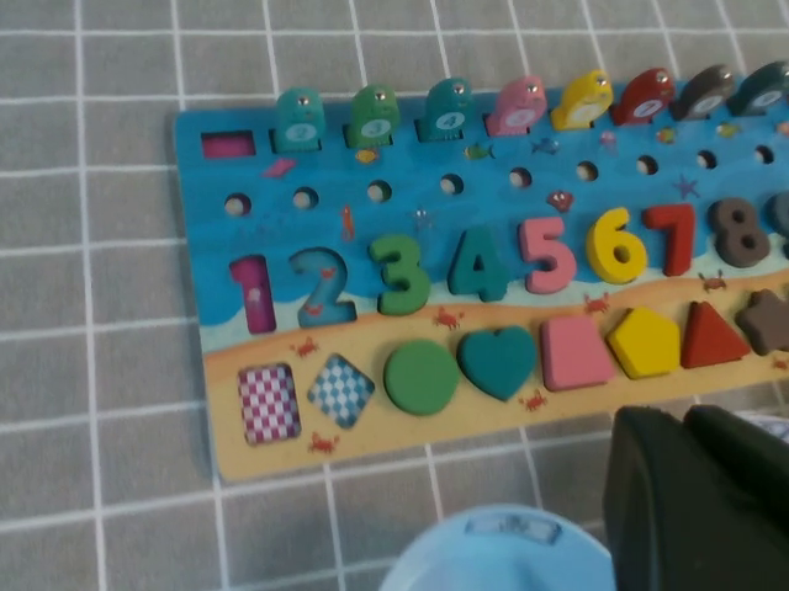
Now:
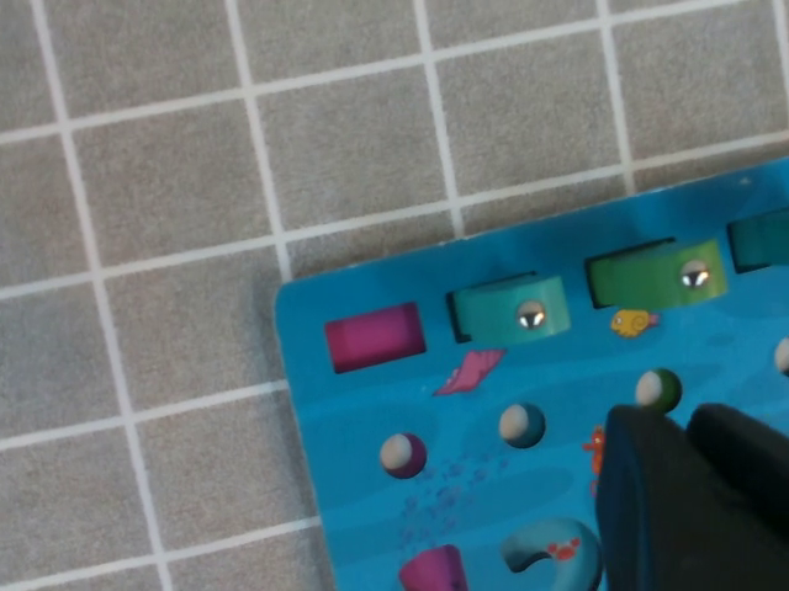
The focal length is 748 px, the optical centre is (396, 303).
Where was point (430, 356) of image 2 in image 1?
[257, 157]
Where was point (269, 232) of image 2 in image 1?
[176, 93]
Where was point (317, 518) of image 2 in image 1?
[184, 239]
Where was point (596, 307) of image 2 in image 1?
[347, 147]
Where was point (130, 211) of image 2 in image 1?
[103, 73]
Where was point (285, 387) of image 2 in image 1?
[175, 168]
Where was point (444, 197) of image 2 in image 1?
[272, 92]
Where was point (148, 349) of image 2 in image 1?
[100, 138]
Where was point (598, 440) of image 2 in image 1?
[346, 211]
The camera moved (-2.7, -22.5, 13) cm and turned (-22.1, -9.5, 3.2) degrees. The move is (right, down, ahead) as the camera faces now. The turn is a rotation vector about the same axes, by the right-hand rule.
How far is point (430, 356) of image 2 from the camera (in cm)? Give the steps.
In image 1: (257, 157)
Lens distortion: small
Without the rotation = (257, 157) rotated by (22.1, 9.5, -3.2) degrees = (354, -173)
Disparity in y = -173 − 356 = -529 px
Pixels from centre = -173 − 303 = -476 px
Depth = (focal length × move down − pixels from centre × move ahead) ÷ disparity = (748 × (-22.5) − (-476) × 13) ÷ (-529) = (-16830 − (-6188)) ÷ (-529) = -10642 ÷ (-529) = 20.1 cm
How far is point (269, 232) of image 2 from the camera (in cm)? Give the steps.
In image 1: (176, 93)
Lens distortion: small
Without the rotation = (176, 93) rotated by (22.1, 9.5, -3.2) degrees = (254, -247)
Disparity in y = -247 − 232 = -479 px
Pixels from centre = -247 − 303 = -550 px
Depth = (focal length × move down − pixels from centre × move ahead) ÷ disparity = (748 × (-22.5) − (-550) × 13) ÷ (-479) = (-16830 − (-7150)) ÷ (-479) = -9680 ÷ (-479) = 20.2 cm
